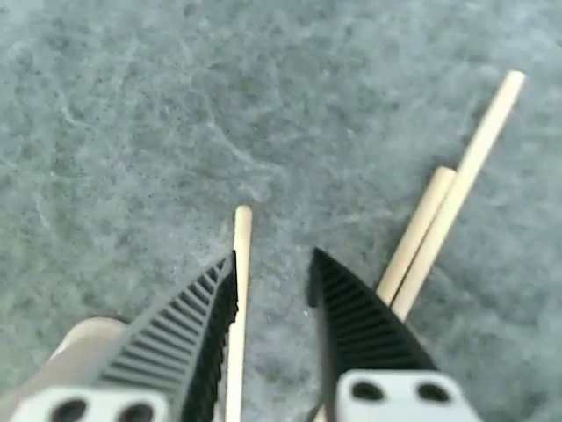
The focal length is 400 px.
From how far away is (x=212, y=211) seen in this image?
0.475 ft

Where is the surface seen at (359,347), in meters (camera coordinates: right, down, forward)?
(0.018, 0.030, 0.088)

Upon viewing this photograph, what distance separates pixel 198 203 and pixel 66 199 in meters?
0.05

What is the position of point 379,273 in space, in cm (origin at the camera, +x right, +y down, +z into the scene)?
(3.6, 2.1, 14.2)

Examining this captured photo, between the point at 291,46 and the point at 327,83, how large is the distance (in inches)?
0.65

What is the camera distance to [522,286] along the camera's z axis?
0.436 ft

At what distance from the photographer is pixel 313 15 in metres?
0.13

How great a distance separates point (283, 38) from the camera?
0.13m

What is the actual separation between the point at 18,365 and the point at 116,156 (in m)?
0.11

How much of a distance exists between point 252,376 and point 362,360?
0.09m

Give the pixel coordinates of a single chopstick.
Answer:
[241, 255]

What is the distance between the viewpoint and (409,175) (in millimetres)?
132

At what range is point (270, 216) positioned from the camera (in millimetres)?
141

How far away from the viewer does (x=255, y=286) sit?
0.486ft

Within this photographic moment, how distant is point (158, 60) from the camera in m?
0.14
